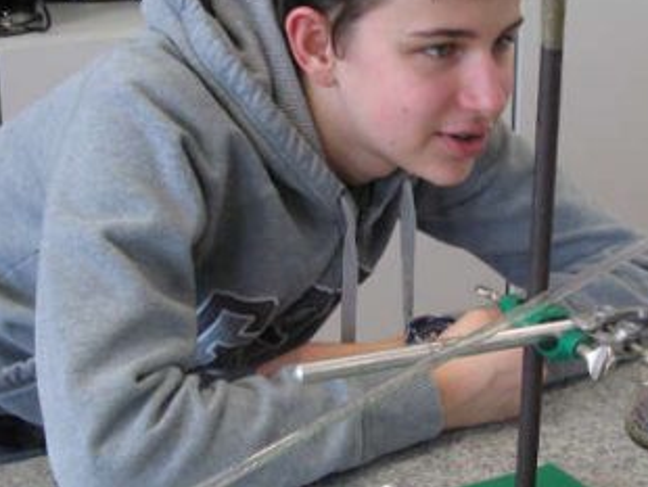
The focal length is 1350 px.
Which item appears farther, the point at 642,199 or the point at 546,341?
the point at 642,199

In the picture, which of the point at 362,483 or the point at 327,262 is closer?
the point at 362,483

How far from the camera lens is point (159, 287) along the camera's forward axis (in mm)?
1034

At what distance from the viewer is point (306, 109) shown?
1.21 metres

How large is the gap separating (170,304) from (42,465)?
16 cm

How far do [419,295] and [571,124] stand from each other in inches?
18.8

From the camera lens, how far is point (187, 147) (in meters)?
1.09

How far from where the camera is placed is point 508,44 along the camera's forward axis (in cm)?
114

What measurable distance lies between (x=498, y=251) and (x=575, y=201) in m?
0.11

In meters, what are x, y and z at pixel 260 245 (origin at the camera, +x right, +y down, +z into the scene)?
(-0.06, 0.00, 1.21)

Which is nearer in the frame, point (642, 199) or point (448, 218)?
point (448, 218)

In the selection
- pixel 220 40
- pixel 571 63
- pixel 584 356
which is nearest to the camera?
pixel 584 356

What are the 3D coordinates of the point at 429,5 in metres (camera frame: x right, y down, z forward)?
(0.08, -0.19, 1.08)

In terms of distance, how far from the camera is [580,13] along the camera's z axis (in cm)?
259

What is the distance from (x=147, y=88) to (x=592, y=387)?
46cm

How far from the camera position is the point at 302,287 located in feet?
4.23

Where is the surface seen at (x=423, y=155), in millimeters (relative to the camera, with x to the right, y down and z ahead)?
(85, -75, 1160)

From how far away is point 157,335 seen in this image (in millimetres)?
1006

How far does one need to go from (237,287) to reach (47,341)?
0.28m

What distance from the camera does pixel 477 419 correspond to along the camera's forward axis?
1087 millimetres

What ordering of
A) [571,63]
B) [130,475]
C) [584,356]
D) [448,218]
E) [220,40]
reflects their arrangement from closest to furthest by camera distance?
1. [584,356]
2. [130,475]
3. [220,40]
4. [448,218]
5. [571,63]

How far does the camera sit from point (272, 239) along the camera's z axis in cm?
121

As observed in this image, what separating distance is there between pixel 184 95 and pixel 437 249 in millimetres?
1472
